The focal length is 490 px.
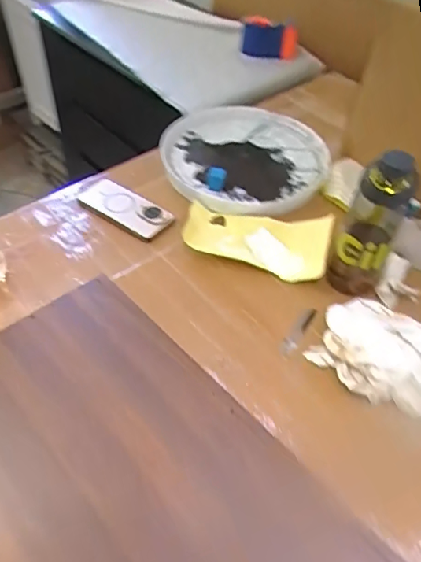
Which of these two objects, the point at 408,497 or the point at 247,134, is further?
the point at 247,134

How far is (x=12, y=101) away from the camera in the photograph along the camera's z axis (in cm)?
213.1

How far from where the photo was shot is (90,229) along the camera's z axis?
822mm

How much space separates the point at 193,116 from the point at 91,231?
0.364m

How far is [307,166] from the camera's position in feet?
3.165

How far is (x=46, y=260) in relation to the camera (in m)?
0.787

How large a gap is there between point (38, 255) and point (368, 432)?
1.837ft

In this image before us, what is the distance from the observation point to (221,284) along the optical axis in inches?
30.40

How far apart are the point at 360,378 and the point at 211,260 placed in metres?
0.290

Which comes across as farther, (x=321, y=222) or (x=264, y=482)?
(x=321, y=222)

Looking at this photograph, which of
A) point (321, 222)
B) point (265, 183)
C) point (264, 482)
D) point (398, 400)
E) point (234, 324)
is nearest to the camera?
point (264, 482)

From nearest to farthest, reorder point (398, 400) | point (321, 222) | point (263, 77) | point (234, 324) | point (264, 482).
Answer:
point (264, 482) → point (398, 400) → point (234, 324) → point (321, 222) → point (263, 77)

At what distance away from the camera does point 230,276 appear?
78.1cm

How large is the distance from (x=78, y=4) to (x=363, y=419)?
138.9cm

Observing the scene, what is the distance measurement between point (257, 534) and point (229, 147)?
0.735 meters

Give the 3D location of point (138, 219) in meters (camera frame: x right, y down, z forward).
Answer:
(-0.122, -0.103, 0.830)

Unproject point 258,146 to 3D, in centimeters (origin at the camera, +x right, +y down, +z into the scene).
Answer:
(9.7, -27.3, 102.3)

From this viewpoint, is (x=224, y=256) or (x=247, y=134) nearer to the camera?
(x=224, y=256)

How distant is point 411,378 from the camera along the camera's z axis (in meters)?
0.624

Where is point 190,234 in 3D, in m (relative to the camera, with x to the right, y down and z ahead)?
(-0.032, -0.076, 0.806)

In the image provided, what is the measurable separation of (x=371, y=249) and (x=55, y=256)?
0.480 meters

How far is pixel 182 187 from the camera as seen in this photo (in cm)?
88.8

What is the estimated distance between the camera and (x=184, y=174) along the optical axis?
901mm
